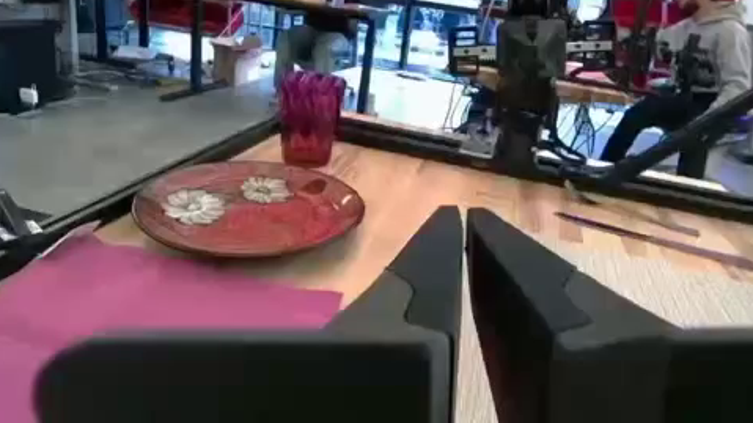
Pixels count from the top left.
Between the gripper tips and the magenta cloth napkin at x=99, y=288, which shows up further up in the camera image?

the gripper tips

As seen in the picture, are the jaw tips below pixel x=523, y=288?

no

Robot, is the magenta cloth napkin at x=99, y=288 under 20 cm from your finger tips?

no

